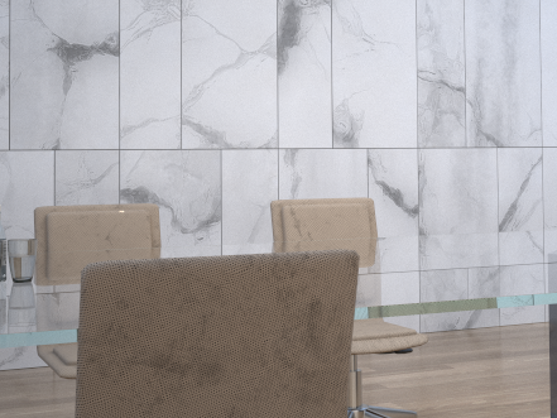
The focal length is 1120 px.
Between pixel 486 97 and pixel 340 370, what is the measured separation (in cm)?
586

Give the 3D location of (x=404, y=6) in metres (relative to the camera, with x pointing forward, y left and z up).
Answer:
(7.48, -0.85, 1.37)

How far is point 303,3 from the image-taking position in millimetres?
7231

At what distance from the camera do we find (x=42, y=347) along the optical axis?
456 centimetres

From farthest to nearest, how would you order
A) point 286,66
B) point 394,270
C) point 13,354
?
point 286,66, point 13,354, point 394,270

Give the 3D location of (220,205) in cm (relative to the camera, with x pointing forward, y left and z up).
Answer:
(710, 36, 3)

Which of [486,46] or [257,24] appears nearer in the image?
[257,24]

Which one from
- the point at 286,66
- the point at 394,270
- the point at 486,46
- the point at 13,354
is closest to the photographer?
the point at 394,270

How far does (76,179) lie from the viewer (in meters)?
6.80

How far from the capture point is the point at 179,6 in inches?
274

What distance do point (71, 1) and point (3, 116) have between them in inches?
30.7

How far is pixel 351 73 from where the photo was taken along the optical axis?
736cm

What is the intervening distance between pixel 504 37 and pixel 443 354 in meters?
2.38

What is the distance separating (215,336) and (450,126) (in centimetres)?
582

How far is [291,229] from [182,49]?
7.85 feet

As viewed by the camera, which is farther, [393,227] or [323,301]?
[393,227]

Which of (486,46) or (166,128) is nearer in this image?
(166,128)

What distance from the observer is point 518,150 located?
7.81m

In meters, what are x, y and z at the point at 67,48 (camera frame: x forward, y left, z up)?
(6.75, 1.24, 0.95)

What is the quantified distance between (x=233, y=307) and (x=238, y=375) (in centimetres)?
13

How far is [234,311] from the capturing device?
1.99 metres

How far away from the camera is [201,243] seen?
7.06 m

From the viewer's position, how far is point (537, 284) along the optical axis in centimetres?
283
